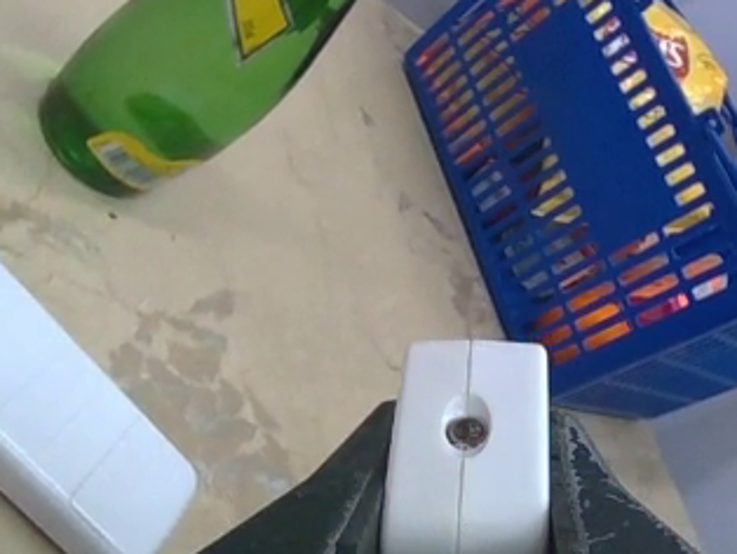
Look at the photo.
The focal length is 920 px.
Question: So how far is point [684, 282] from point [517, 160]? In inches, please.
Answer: roughly 6.7 in

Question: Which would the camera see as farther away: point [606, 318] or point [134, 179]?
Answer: point [606, 318]

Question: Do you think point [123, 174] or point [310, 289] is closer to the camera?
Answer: point [123, 174]

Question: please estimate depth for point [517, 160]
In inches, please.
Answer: roughly 27.0 in

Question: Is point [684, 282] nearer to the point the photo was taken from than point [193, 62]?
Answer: nope

